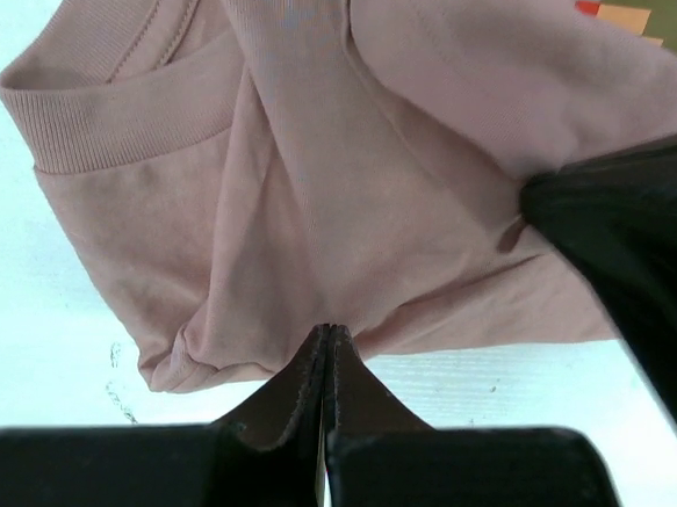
distance from camera to pixel (331, 302): 153 millimeters
pixel (655, 338) or pixel (91, 23) in front: pixel (655, 338)
pixel (664, 269) depth from viewpoint: 81 millimeters
distance from camera to pixel (161, 304): 151 millimeters
estimated depth of pixel (60, 374): 176 millimeters
viewer distance to pixel (0, 6): 122 millimeters
distance pixel (331, 302) to pixel (0, 6): 123 millimeters
